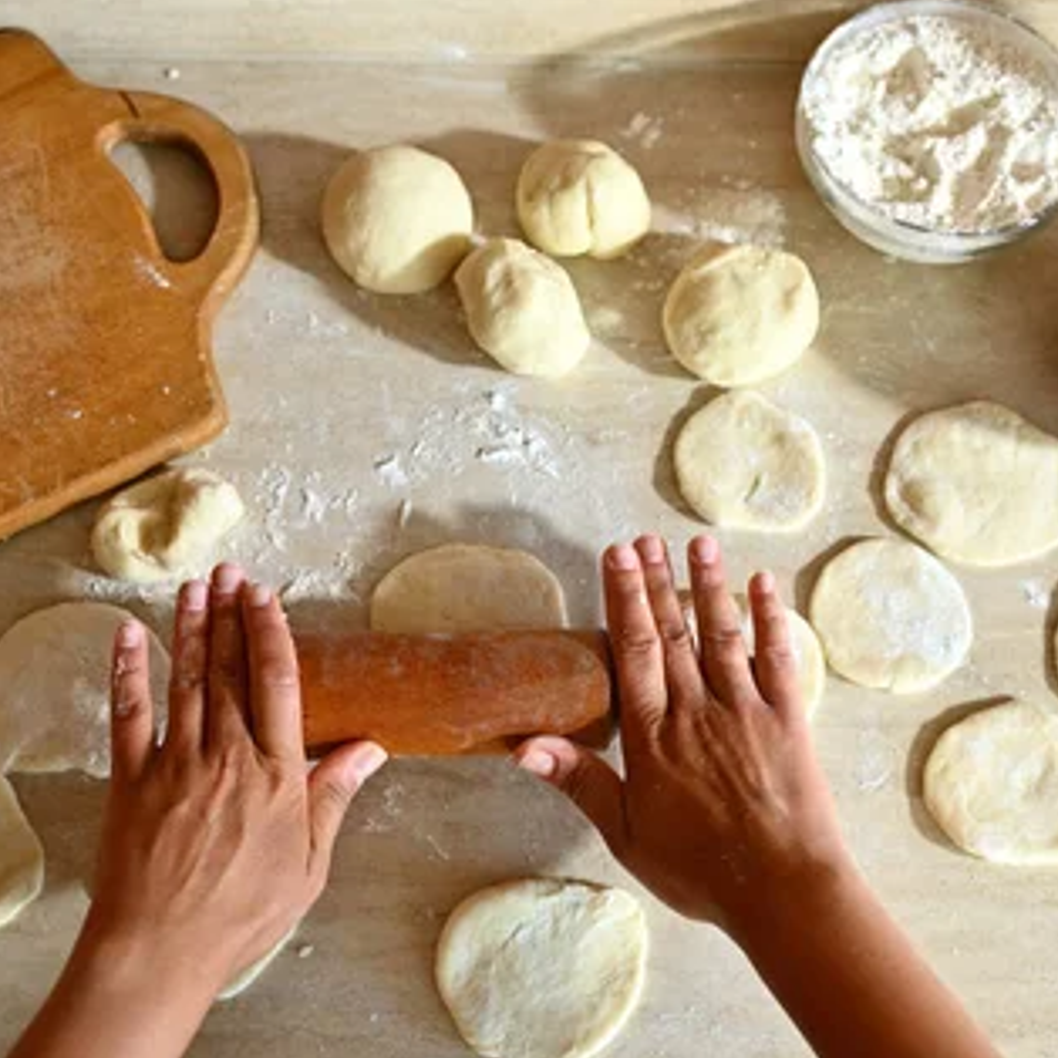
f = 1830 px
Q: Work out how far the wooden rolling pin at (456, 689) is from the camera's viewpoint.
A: Looks like 0.770 metres.
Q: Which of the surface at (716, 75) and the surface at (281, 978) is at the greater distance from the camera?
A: I'd go with the surface at (716, 75).
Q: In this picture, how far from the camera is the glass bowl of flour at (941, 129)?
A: I'd say 0.902 metres.
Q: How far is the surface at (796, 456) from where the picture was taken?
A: About 0.870 metres from the camera.
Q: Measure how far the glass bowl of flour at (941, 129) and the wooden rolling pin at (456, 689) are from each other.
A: 0.376 metres or so.
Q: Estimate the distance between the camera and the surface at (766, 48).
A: 0.950 metres, roughly.
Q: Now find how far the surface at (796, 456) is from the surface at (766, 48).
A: 0.228 metres
